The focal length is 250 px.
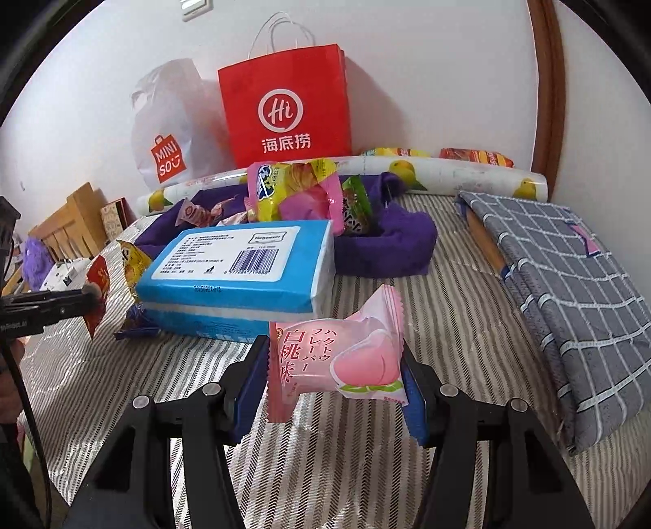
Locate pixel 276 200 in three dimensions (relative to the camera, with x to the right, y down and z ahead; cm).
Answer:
(-4.8, -6.8, 21.2)

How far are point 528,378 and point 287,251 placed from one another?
0.19 m

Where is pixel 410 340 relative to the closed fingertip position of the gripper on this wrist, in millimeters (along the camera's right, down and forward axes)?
(56, 9, 41)

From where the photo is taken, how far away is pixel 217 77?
391 mm

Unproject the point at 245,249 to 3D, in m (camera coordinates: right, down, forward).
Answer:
(-0.061, -0.019, 0.170)

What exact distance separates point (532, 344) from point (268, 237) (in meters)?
0.23

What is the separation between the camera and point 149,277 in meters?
0.16

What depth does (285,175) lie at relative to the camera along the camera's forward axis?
0.692ft

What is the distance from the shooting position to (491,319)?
0.17m

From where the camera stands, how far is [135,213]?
675 millimetres

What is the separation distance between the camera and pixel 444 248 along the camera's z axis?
0.26m

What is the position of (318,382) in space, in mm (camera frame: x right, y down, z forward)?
(-5, 41, 91)

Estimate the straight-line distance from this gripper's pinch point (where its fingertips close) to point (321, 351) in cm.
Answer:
3.2

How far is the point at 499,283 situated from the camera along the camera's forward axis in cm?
20.4

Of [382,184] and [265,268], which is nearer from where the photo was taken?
[265,268]

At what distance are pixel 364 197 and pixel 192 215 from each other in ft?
0.72

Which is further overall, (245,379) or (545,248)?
(545,248)

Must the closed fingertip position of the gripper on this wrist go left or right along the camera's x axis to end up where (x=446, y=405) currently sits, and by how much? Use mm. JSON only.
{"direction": "right", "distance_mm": 36}

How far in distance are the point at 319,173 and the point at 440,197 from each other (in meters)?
0.24

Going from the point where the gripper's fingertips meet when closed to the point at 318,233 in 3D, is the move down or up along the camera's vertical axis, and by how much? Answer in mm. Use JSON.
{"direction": "up", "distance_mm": 68}

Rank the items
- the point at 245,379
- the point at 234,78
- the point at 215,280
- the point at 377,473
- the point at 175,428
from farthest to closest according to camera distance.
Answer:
the point at 234,78 → the point at 215,280 → the point at 377,473 → the point at 245,379 → the point at 175,428

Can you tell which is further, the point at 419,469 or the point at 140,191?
the point at 140,191

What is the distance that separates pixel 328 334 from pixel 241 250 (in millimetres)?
100

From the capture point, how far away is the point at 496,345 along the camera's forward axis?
0.15 m

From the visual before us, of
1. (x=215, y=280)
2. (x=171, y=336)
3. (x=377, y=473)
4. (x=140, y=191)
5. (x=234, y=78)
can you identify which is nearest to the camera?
(x=377, y=473)

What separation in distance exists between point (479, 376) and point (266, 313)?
14.7 cm

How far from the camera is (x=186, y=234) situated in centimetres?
20.6
